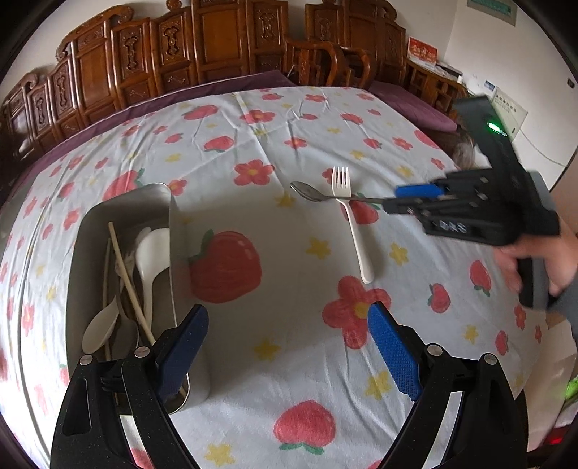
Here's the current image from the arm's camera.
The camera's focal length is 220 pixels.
### Is it more than 40 cm from the camera to the surface at 438,188? Answer yes or no.
no

### Is it more than 7 cm from the camera to the surface at 466,346? Answer yes or no.
yes

### Is it more than 29 cm from the camera to the surface at 352,299? Answer yes or no.
no

### Is it more than 50 cm from the camera to the surface at 392,263? Answer yes or no.
no

